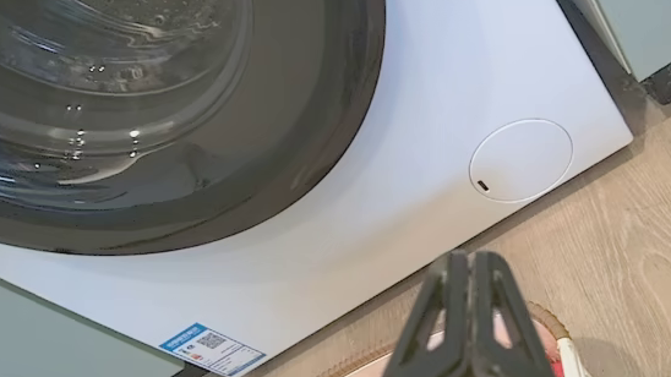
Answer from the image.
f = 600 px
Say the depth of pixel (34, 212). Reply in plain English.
The distance from the camera to pixel (34, 212) is 60.4 cm.

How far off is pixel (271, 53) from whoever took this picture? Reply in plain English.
The distance between the lens and pixel (271, 53) is 50.6 cm.

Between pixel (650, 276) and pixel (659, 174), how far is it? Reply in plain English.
Between pixel (659, 174) and pixel (650, 276), the distance is 12.1 cm.

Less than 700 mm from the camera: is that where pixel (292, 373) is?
no

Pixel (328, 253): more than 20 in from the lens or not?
yes

